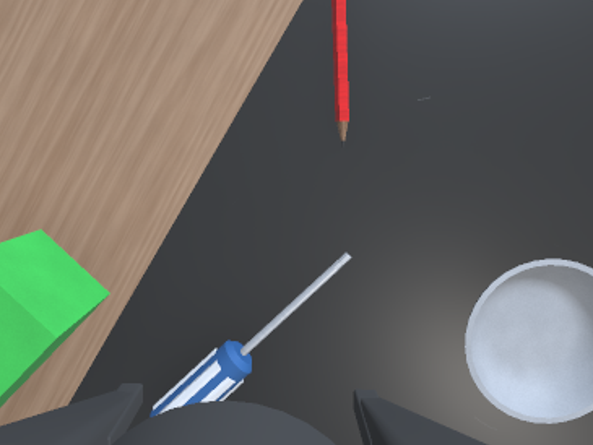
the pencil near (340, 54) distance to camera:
8.4 inches
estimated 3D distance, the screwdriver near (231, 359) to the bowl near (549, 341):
6.7 inches
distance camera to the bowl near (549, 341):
9.7 inches
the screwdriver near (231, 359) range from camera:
8.8 inches
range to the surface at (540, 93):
8.9 inches
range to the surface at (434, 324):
9.7 inches
